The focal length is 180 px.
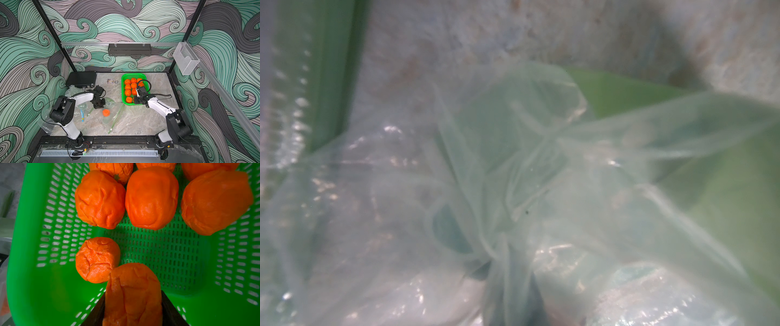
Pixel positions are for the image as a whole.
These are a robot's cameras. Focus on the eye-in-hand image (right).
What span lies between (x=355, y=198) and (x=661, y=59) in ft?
0.410

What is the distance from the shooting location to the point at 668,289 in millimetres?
119

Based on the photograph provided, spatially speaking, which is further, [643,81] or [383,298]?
[383,298]

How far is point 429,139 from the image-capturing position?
6.8cm

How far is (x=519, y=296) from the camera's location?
70mm

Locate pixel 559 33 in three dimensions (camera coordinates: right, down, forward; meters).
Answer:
(0.014, -0.041, 0.060)

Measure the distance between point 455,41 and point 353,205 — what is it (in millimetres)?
70

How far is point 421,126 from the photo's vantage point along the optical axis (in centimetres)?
6.7

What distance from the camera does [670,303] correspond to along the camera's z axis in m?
0.124

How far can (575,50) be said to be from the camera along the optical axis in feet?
0.204

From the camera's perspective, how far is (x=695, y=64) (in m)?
0.068

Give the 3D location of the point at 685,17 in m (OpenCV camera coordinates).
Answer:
(0.056, -0.046, 0.061)

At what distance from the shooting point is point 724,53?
0.068 meters

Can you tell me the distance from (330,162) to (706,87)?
0.480 ft

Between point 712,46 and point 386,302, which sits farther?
point 386,302

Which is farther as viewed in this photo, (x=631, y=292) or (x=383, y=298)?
(x=631, y=292)

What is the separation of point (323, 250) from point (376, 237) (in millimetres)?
21

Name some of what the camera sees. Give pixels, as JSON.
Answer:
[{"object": "bag", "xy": [513, 169]}]
